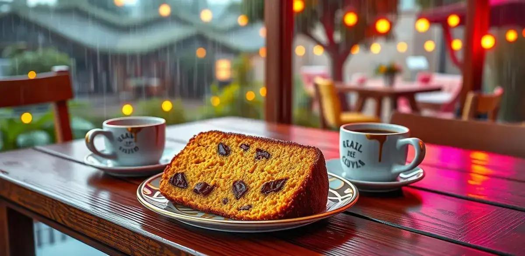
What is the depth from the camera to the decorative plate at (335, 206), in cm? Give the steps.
Edges: (137, 199), (358, 197)
Real size across the view ≈ 29.3 cm
Apparent size = √((358 − 137)² + (199 − 197)²) = 221 px
Focal length ≈ 500 px
Distance = focal length × real size / apparent size = 500 × 29.3 / 221 = 66.3 cm
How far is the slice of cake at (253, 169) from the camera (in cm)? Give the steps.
Edges: (167, 165), (328, 191)
Real size across the view ≈ 22.7 cm
Apparent size = √((328 − 167)² + (191 − 165)²) = 163 px
Distance = focal length × real size / apparent size = 500 × 22.7 / 163 = 69.6 cm
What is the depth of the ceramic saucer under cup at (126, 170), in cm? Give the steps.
Edges: (84, 158), (179, 151)
Real size across the view ≈ 17.4 cm
Apparent size = √((179 − 84)² + (158 − 151)²) = 95 px
Distance = focal length × real size / apparent size = 500 × 17.4 / 95 = 91.6 cm
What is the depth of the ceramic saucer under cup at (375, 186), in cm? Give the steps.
Edges: (327, 168), (423, 178)
Real size across the view ≈ 15.9 cm
Apparent size = √((423 − 327)² + (178 − 168)²) = 97 px
Distance = focal length × real size / apparent size = 500 × 15.9 / 97 = 82.0 cm
